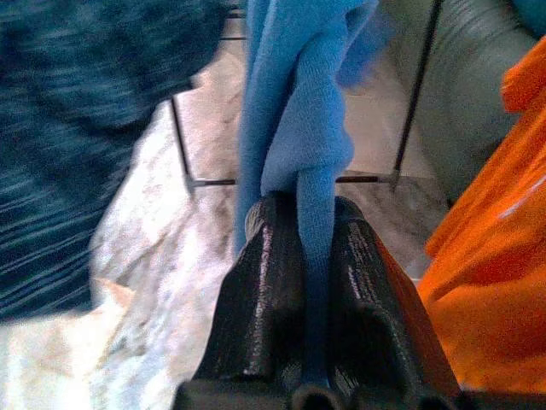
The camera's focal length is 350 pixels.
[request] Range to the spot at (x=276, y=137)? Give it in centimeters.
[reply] 8.7 cm
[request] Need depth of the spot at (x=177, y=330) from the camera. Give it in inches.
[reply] 29.5 in
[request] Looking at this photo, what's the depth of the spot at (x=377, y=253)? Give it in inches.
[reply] 2.6 in
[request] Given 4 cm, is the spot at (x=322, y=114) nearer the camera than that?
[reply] No
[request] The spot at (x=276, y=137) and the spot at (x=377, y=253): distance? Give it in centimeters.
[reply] 3.8 cm
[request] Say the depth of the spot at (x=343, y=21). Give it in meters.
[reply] 0.088 m
